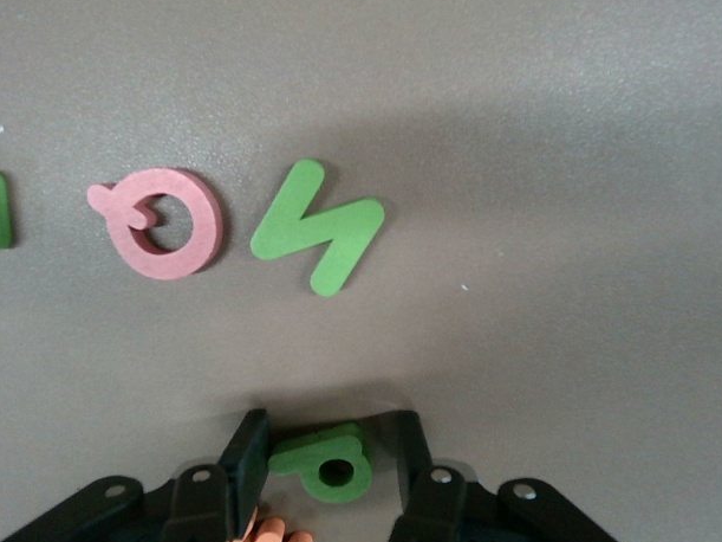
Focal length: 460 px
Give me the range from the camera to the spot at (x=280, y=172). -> 13.6 centimeters.
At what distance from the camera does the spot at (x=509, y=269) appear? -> 14.2 centimeters.
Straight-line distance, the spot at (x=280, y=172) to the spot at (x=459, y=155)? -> 5.3 centimeters.
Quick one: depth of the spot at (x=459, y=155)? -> 13.4 centimeters.
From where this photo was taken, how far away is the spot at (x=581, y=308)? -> 14.4 centimeters.
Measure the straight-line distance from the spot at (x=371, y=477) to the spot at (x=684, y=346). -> 11.3 centimeters.
